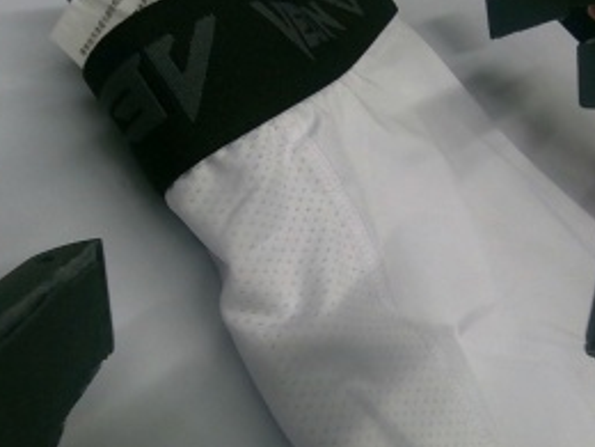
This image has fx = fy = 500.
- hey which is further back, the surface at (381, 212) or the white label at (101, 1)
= surface at (381, 212)
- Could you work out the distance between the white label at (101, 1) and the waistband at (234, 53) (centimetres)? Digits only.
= 3.3
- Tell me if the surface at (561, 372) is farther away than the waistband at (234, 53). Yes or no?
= Yes.
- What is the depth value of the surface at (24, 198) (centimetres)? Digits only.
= 11.7
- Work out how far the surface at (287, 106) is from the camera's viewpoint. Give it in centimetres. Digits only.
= 12.9
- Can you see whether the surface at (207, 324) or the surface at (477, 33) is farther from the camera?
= surface at (477, 33)
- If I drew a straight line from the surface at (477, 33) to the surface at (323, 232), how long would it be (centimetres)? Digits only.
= 23.6
